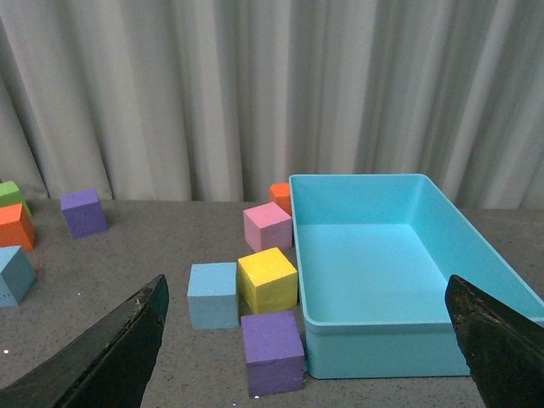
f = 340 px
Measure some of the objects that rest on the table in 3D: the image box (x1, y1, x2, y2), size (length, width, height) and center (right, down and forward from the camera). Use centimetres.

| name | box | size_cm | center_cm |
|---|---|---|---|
| purple cube | [241, 310, 304, 396] | [5.9, 5.8, 5.9] | [0.0, 16.5, 36.6] |

